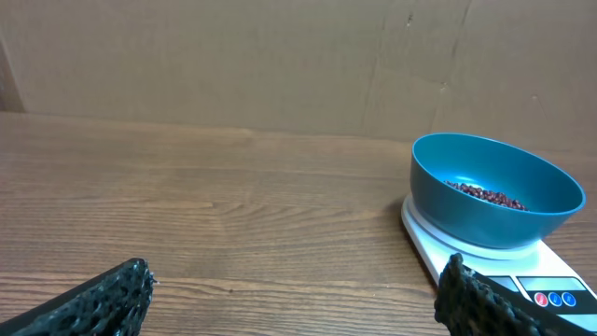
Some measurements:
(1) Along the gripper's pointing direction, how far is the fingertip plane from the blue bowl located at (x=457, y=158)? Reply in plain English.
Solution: In the pointing direction, the distance still to close between the jaws and the blue bowl located at (x=457, y=158) is 302 mm.
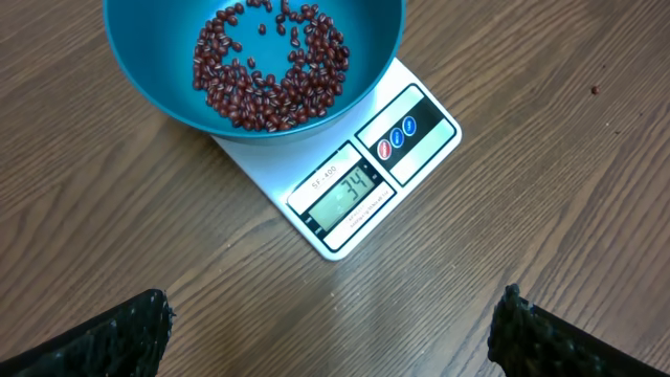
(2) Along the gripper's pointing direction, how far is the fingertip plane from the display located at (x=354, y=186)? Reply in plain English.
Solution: In the pointing direction, the distance still to close between the jaws and the display located at (x=354, y=186) is 162 mm.
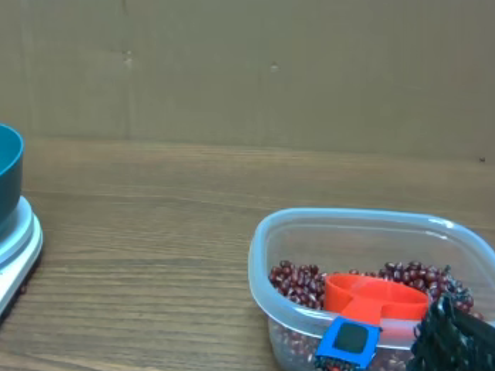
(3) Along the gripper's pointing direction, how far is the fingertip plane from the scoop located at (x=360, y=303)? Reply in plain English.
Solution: In the pointing direction, the distance still to close between the jaws and the scoop located at (x=360, y=303) is 125 mm.
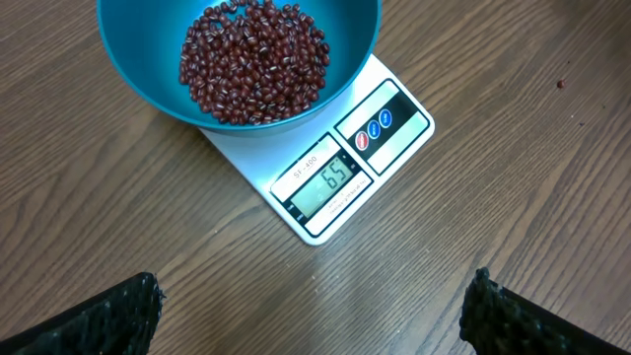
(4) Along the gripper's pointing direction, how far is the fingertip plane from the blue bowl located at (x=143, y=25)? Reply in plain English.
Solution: In the pointing direction, the distance still to close between the jaws and the blue bowl located at (x=143, y=25) is 166 mm.
